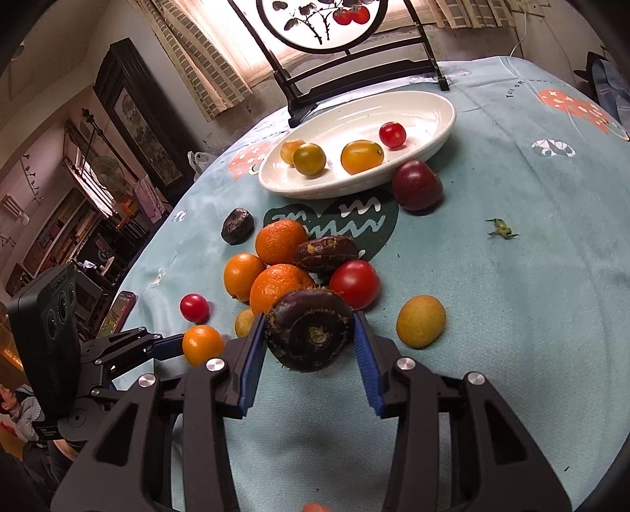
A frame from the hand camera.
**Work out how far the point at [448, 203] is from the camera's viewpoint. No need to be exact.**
16cm.

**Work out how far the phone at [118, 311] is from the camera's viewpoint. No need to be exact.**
32cm.

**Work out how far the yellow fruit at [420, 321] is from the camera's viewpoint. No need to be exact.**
11cm.

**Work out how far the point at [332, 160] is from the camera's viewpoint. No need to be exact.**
28cm.

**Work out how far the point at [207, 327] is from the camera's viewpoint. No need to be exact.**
17cm.

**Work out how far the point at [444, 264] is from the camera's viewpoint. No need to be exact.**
14cm.

